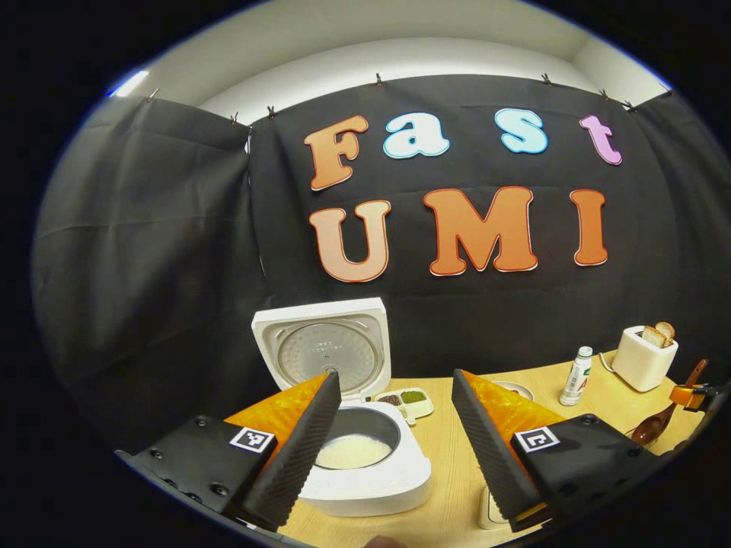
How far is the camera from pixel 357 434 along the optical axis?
0.44 meters

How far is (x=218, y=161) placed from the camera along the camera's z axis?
85.4cm

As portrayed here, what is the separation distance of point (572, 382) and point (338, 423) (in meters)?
0.58

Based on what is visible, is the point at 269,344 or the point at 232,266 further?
the point at 232,266

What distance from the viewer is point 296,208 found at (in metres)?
0.99

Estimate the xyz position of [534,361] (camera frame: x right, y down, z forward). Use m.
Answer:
(0.627, 0.383, 0.702)

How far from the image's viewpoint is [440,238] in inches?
30.59

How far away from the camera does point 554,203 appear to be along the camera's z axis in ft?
1.99

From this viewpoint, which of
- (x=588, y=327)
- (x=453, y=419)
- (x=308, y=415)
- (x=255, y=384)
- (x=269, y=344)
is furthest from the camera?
(x=255, y=384)

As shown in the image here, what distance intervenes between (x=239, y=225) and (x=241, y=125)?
0.69 meters

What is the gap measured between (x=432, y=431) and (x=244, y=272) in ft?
3.15

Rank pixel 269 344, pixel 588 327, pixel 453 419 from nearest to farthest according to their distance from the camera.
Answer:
pixel 269 344 → pixel 453 419 → pixel 588 327

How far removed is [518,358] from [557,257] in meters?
0.45

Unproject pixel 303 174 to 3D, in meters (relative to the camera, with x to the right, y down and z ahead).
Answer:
(-0.281, -0.487, 0.959)

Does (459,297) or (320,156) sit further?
(320,156)

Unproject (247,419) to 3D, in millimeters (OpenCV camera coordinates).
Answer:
(-57, 74, 83)

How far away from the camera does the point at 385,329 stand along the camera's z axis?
42.0 centimetres

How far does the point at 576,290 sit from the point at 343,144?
43.41 inches

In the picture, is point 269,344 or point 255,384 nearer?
point 269,344

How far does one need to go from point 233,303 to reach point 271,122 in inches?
40.91

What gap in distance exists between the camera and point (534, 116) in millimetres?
562

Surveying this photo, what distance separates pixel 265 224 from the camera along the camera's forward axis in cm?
106.1

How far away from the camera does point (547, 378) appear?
1.792 feet
